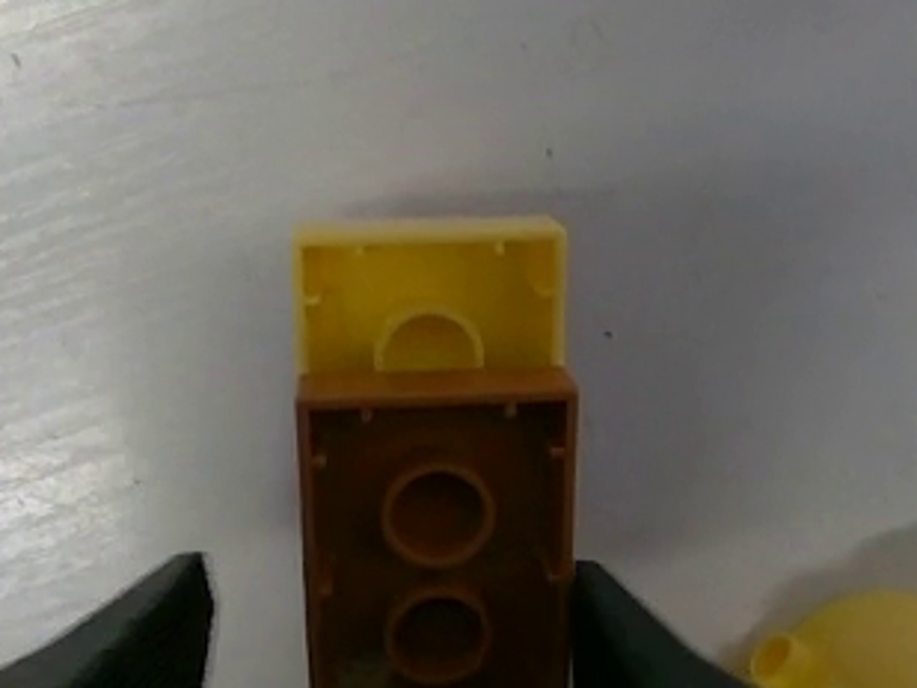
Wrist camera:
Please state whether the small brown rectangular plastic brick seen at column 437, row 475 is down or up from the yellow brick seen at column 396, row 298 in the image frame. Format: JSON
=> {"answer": "down"}
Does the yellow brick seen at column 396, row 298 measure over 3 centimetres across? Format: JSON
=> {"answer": false}
